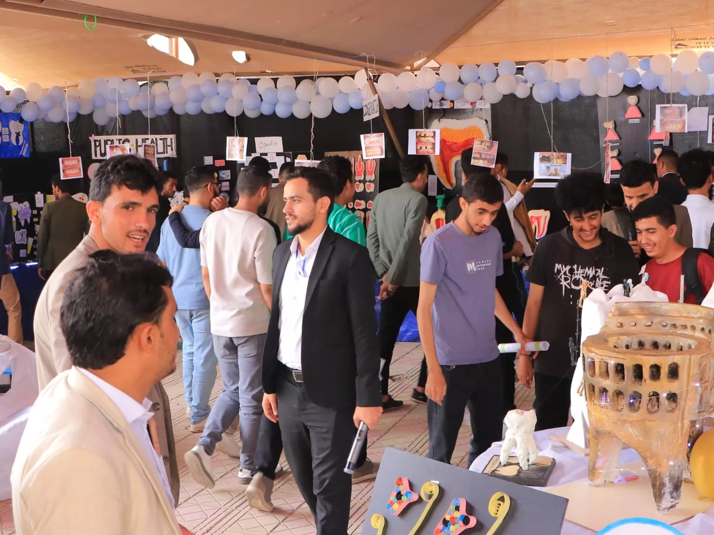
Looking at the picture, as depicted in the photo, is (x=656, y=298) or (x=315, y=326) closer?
(x=656, y=298)

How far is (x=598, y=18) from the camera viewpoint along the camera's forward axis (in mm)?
5592

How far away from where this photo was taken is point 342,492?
3247 millimetres

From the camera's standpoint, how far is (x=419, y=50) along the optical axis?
21.3 feet

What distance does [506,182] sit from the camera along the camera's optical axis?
686cm

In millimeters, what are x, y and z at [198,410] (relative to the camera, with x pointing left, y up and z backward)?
(1002, -901, -5516)

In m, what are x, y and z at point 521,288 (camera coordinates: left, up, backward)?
(-1.20, -0.15, -6.35)

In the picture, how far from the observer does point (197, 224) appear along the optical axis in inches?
213

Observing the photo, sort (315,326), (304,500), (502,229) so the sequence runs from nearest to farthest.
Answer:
(315,326)
(304,500)
(502,229)

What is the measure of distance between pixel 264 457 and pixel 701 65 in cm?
382

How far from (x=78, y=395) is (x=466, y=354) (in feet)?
7.77

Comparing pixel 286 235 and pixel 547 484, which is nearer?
pixel 547 484

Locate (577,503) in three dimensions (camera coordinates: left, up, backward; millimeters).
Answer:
(-518, -552, -2055)

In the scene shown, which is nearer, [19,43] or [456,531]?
[456,531]

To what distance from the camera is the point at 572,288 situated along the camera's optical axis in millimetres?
3731

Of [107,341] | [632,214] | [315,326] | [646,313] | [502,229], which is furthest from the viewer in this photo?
[502,229]

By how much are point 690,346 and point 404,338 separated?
19.9ft

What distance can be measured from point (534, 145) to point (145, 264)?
7.32m

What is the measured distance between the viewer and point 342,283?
3256 mm

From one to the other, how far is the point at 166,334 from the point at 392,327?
419cm

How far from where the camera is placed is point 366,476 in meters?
4.69

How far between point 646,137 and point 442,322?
17.0 ft

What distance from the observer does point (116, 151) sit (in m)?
8.03
